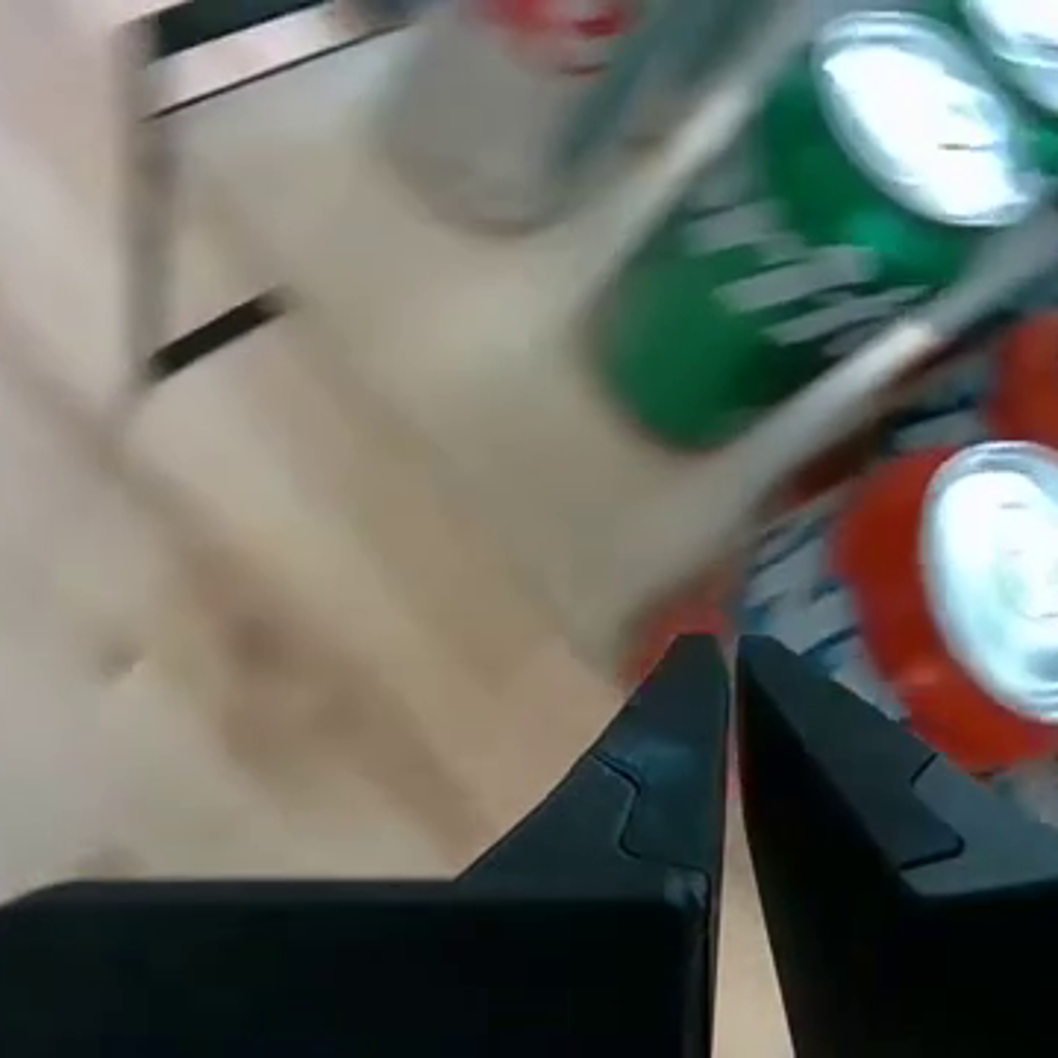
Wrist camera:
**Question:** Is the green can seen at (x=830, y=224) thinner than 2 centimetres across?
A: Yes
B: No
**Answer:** B

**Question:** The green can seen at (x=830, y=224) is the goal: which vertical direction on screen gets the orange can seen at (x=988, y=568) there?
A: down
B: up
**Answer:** B

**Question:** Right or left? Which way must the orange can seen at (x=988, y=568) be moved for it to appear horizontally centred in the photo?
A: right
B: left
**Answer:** B

